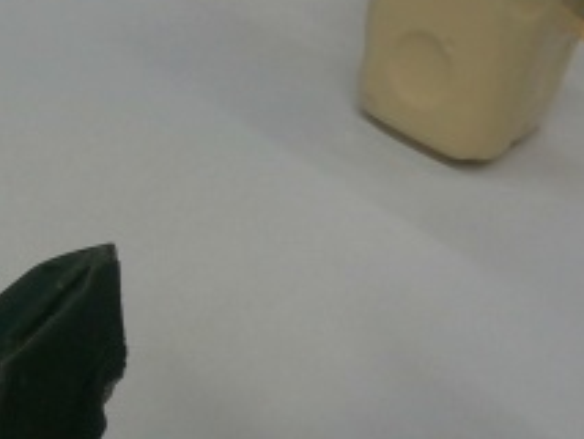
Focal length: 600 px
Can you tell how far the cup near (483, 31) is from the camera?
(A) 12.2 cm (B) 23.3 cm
(B) 23.3 cm

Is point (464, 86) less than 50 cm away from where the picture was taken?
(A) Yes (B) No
(A) Yes

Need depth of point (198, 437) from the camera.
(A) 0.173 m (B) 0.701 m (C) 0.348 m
(A) 0.173 m

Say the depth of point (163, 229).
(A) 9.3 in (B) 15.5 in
(A) 9.3 in

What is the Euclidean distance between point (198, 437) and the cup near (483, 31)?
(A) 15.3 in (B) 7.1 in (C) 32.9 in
(B) 7.1 in

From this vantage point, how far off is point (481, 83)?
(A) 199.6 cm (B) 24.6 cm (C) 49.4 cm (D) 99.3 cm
(B) 24.6 cm

